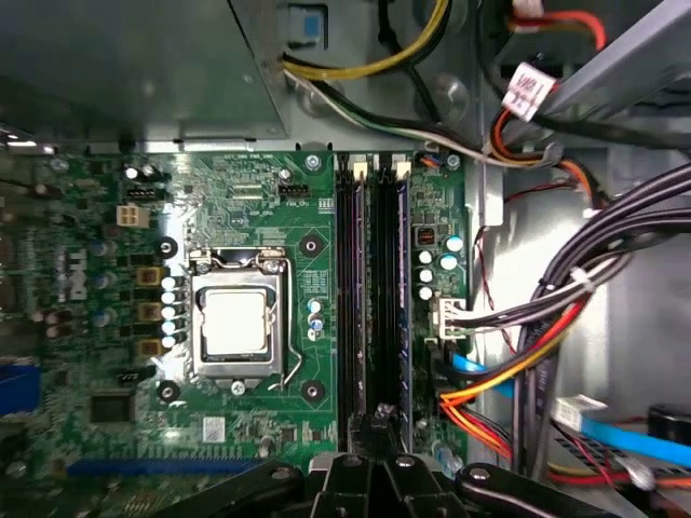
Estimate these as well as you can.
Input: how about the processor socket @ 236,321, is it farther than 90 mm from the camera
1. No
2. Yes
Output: 2.
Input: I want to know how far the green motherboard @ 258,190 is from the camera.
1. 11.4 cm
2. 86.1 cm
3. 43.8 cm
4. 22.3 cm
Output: 4.
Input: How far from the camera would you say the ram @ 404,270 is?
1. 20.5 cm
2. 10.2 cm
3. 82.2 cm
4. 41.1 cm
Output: 1.
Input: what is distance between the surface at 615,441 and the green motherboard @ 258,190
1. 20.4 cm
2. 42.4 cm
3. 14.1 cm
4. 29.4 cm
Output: 1.
